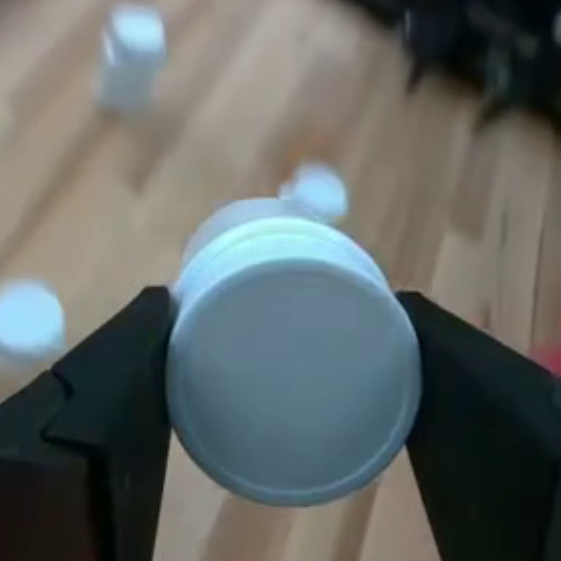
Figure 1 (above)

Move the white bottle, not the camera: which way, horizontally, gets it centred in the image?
right
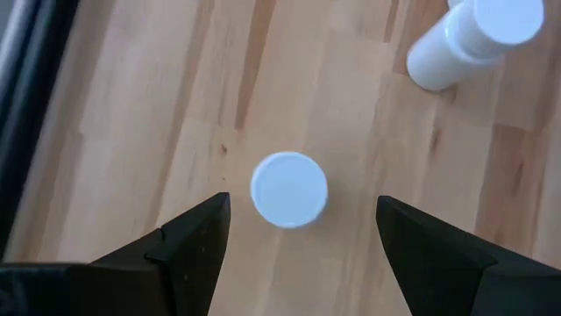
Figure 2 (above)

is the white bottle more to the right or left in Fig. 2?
right
